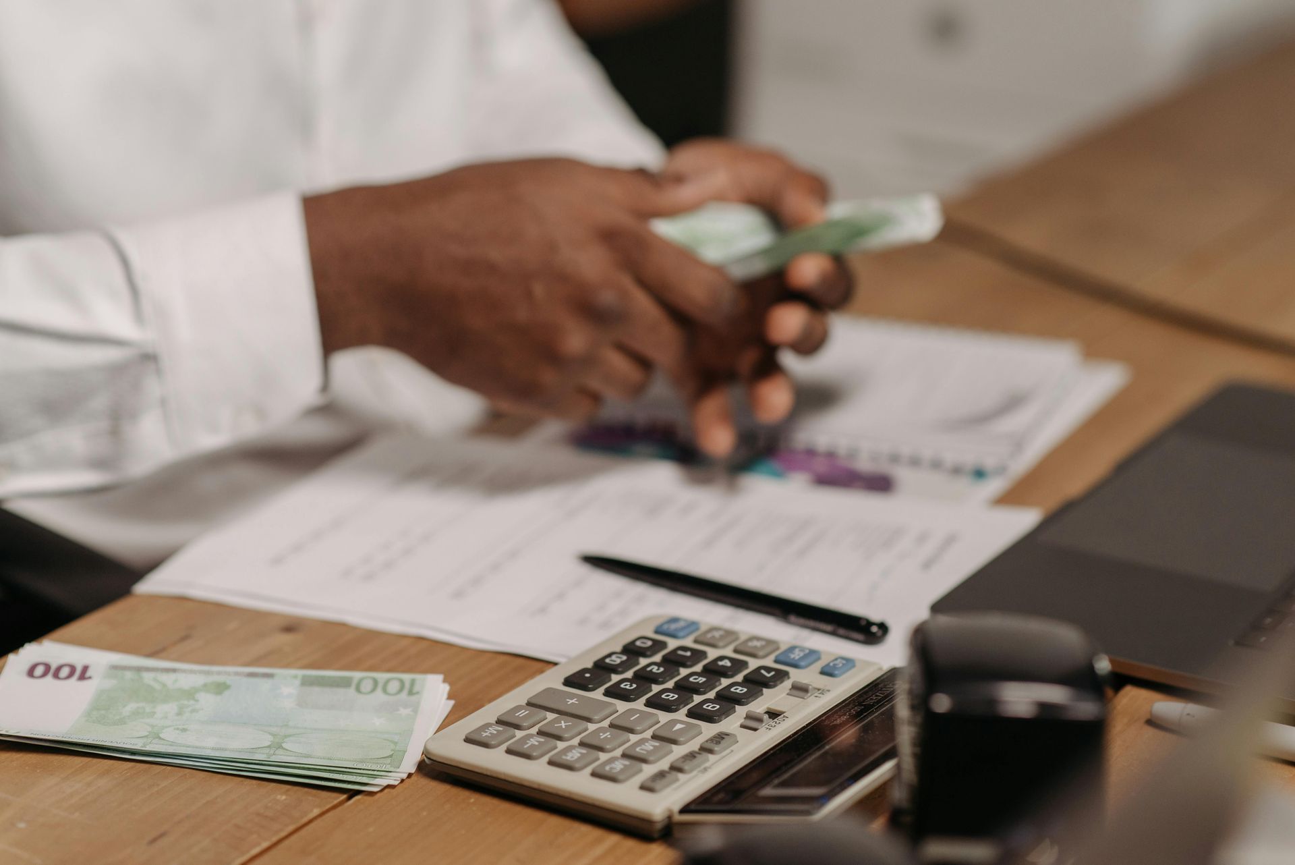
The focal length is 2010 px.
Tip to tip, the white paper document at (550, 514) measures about 34.3 centimetres.
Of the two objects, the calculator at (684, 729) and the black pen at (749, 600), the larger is the calculator.
